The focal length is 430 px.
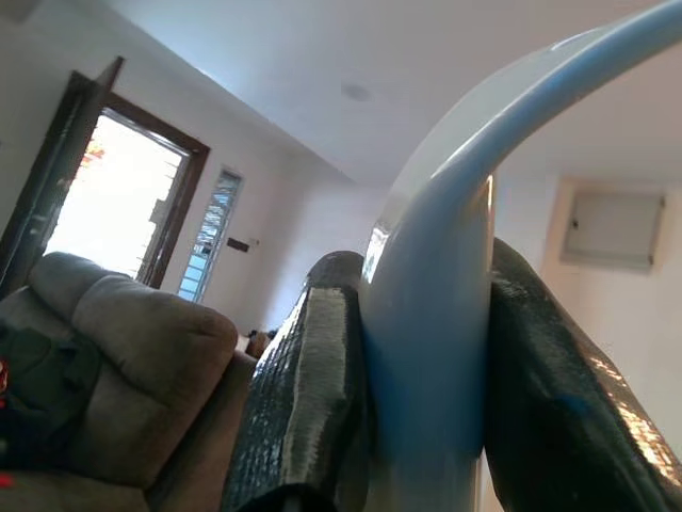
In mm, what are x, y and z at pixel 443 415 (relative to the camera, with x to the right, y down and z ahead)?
(15, 25, 66)

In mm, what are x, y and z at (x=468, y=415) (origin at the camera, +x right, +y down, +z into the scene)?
(20, 26, 67)

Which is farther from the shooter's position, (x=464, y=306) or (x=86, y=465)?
(x=86, y=465)

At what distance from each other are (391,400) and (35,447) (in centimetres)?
103.5

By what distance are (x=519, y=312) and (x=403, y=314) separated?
0.017 meters

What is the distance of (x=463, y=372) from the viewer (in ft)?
0.214

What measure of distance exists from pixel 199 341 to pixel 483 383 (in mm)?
957

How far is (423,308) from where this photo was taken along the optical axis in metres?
0.063

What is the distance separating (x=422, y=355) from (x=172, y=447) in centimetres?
98.9

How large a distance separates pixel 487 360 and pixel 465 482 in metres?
0.022

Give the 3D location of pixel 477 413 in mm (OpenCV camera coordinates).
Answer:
(21, 26, 68)

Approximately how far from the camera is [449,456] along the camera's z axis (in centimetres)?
6.9

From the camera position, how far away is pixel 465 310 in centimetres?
6.4

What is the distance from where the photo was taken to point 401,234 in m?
0.063

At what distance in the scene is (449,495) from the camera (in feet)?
0.231

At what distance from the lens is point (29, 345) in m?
0.978

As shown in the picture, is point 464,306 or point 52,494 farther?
point 52,494

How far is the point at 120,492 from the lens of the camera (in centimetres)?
84.0

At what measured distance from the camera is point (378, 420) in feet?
0.219

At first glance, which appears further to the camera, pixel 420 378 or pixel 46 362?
pixel 46 362
